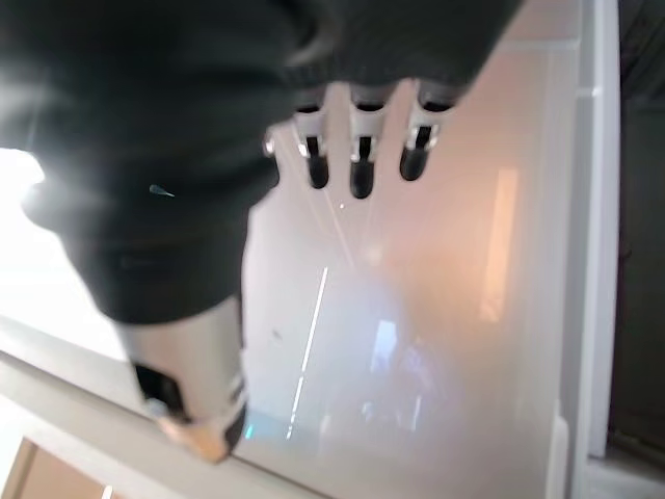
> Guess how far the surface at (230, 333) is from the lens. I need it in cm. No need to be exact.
8 cm.
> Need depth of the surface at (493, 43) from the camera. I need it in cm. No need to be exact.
7 cm.
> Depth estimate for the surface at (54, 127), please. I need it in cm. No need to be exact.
5 cm.
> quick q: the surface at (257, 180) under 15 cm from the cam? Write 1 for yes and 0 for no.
1
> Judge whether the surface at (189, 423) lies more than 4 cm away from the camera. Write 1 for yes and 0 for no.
1
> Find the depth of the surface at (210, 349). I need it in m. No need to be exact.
0.08 m.
